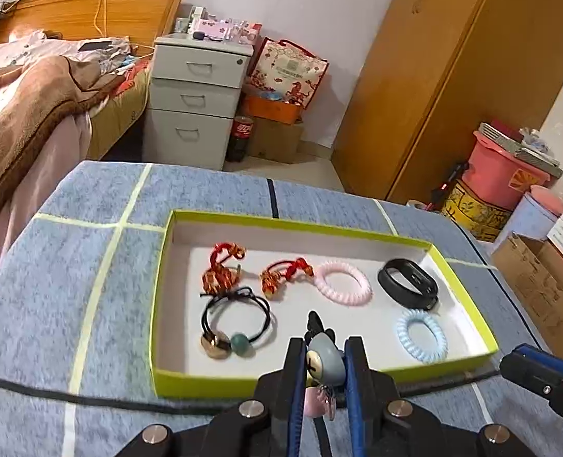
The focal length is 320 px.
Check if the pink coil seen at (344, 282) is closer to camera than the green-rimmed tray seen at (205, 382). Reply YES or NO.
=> NO
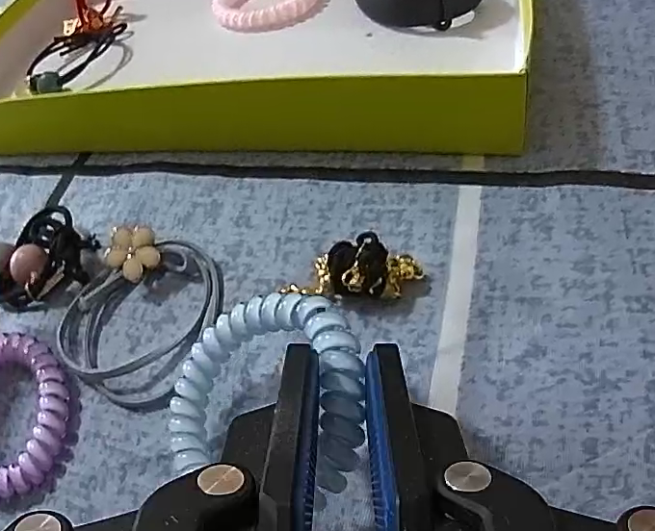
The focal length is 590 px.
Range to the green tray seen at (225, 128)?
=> around 19.7cm
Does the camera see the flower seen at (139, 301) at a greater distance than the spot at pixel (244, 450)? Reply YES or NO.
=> YES
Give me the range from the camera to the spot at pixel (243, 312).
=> around 14.1cm
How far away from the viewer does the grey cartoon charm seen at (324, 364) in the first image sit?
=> around 10.3cm
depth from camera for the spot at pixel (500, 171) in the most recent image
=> around 17.9cm
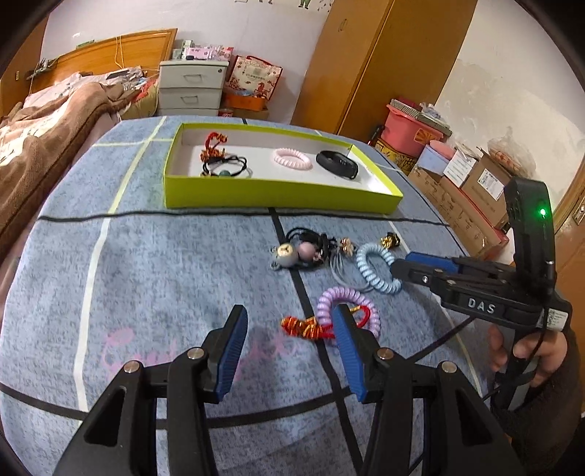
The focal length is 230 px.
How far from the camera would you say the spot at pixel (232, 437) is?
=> around 8.4cm
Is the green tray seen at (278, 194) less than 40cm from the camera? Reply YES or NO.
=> YES
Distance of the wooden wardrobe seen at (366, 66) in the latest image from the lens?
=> around 75.3cm
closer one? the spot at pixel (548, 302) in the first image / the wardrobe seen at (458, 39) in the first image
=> the spot at pixel (548, 302) in the first image
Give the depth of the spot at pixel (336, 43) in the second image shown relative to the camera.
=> around 23.6cm
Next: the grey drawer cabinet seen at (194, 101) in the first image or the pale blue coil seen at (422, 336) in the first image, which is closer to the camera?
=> the pale blue coil
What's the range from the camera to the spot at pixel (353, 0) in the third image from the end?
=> around 135.7cm
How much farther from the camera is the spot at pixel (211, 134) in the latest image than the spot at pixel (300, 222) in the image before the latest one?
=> 5.2cm
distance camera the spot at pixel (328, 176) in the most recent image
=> around 29.5cm
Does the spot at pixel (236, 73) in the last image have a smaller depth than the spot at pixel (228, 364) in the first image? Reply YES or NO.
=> NO
